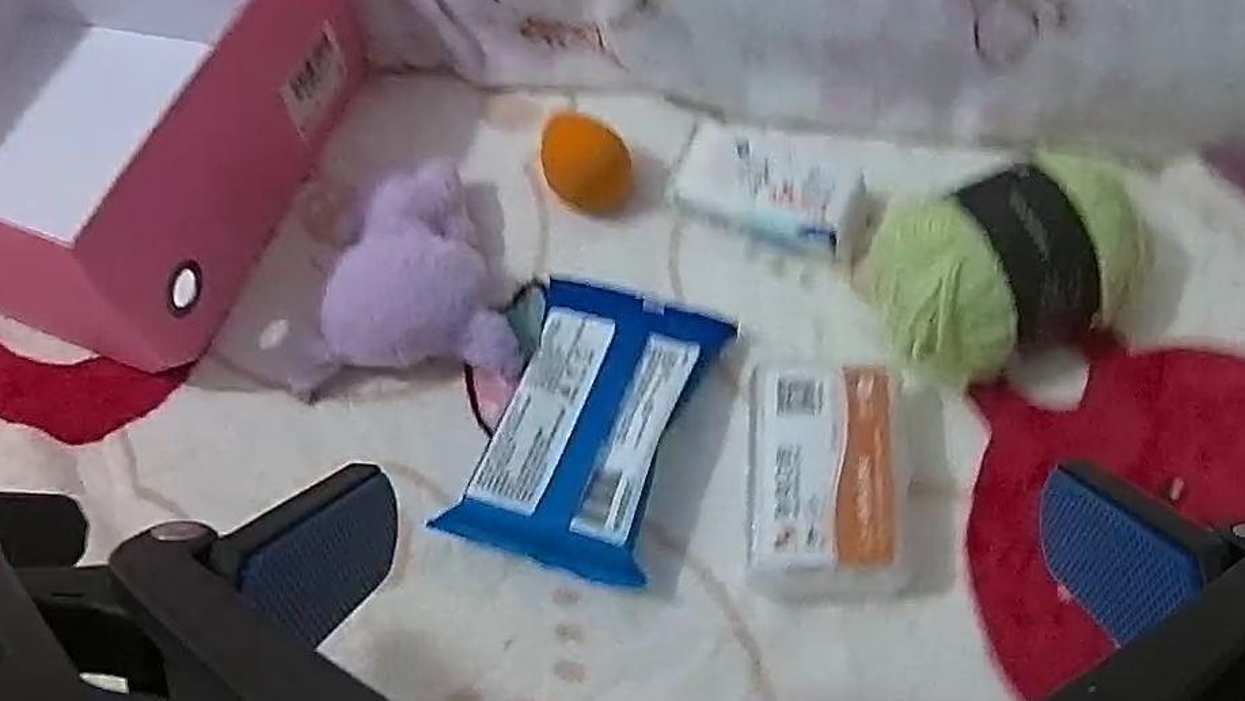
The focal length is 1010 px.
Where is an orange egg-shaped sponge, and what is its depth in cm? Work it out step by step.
Position in the image: (581, 156)
Opposite edges: (586, 114), (586, 212)
Size in pixels = 212 - 114 = 98 px
Physical size: about 4.5 cm
Distance from the camera = focal length * physical size / size in pixels = 1010 * 4.5 / 98 = 46.4 cm
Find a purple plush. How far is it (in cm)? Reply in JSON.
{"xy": [407, 285], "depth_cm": 41.2}
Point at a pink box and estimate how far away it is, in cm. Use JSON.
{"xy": [83, 108], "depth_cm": 51.8}
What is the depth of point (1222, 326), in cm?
41.9
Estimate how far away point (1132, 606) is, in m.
0.104
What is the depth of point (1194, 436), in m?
0.388
